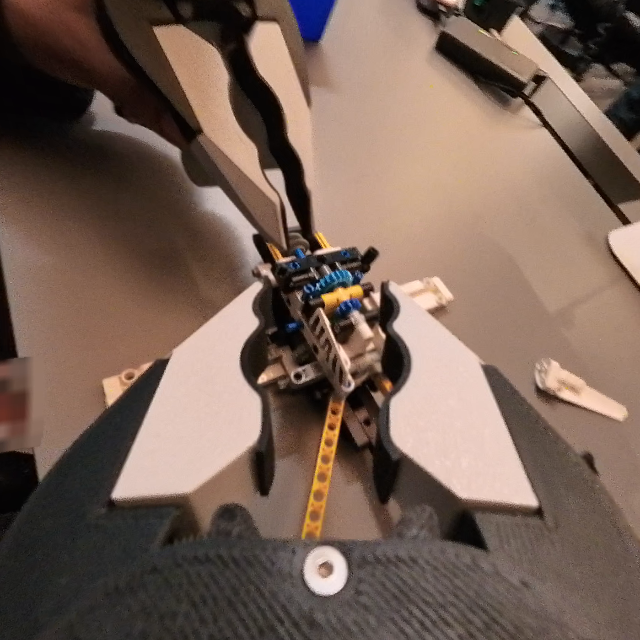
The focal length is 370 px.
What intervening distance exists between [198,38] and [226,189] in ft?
0.202

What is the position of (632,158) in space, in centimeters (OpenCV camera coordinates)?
(45.3, -23.3, 52.1)

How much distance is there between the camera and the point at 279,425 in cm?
20.9

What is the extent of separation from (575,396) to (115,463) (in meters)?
0.319

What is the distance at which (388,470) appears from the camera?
7.4cm

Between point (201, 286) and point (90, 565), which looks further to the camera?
point (201, 286)

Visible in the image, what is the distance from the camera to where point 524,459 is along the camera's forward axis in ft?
0.224

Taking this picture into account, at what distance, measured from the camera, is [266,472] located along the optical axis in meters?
0.077

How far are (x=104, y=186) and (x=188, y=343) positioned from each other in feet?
0.657

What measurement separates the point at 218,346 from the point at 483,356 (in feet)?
0.768

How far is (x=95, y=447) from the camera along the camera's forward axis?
72 mm

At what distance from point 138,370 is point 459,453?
175 mm

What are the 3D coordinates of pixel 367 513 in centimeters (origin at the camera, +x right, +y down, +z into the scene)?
(2.6, 10.6, 20.3)

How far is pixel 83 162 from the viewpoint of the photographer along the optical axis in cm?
24.4

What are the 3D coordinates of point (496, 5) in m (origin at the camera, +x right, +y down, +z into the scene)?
(0.249, -0.442, 0.511)

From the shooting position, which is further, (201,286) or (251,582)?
(201,286)

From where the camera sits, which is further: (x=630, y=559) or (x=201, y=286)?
(x=201, y=286)

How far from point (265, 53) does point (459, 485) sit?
7.89 inches

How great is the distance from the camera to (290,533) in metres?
0.188

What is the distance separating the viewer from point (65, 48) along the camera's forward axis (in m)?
0.183

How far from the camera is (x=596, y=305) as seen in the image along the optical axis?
1.132ft
